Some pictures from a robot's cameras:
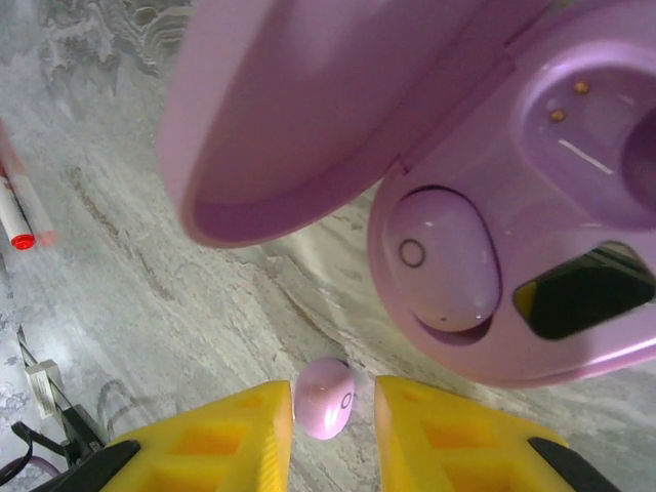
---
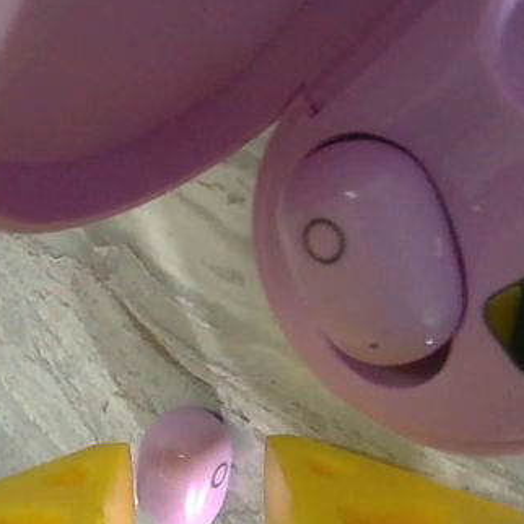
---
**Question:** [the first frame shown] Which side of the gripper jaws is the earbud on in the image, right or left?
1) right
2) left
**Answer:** 1)

